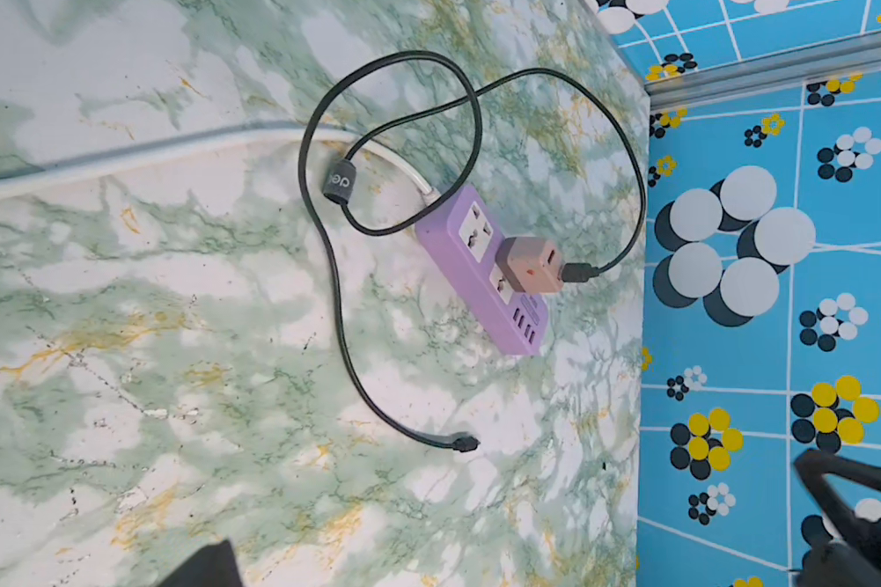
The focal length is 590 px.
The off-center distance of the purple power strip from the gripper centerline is three centimetres left.
